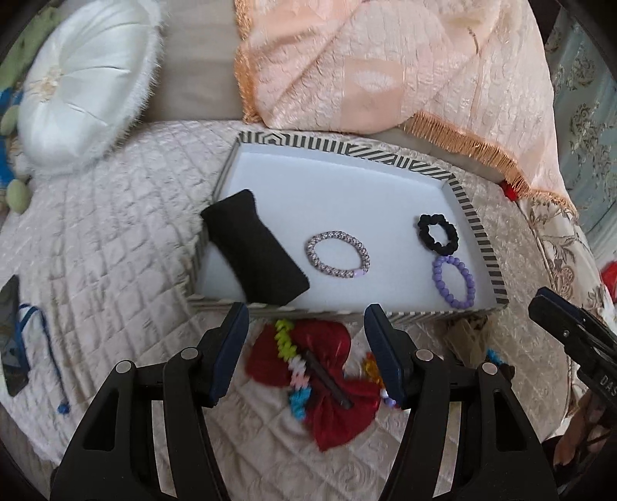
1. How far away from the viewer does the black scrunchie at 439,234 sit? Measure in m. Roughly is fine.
Around 0.28 m.
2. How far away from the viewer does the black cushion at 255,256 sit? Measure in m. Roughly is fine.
Around 0.19 m.
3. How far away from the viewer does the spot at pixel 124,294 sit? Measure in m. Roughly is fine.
Around 0.18 m.
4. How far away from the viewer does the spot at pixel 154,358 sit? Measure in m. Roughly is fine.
Around 0.15 m.
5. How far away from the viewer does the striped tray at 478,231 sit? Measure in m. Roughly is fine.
Around 0.26 m.
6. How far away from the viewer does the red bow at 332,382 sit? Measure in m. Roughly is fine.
Around 0.14 m.
